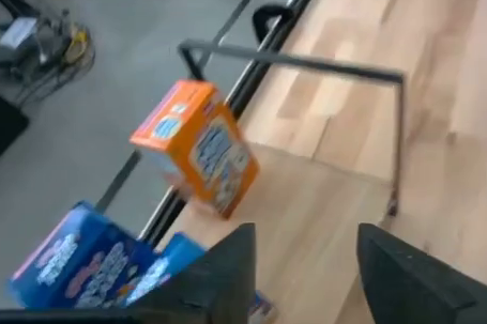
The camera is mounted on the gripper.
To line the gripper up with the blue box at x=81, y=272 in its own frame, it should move 13.9 cm to the left and 8.1 cm down.
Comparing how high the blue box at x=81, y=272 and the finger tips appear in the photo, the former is lower.
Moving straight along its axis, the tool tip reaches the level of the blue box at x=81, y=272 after 9.5 cm.
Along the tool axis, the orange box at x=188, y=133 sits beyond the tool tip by 17.2 cm.
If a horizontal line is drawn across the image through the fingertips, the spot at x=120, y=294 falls below it.
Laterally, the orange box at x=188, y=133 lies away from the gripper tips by 7.9 cm to the left.
